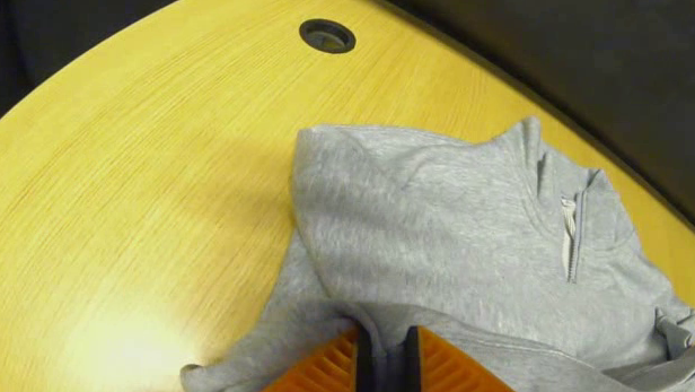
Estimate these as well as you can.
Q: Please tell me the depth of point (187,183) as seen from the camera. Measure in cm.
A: 19.9 centimeters.
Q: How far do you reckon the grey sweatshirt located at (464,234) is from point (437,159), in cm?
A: They're about 6.4 centimeters apart.
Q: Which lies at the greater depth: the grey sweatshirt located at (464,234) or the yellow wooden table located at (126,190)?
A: The grey sweatshirt lies farther out.
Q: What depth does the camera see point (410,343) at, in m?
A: About 0.124 meters.
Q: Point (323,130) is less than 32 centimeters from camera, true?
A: Yes.
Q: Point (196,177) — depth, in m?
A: That's 0.203 meters.
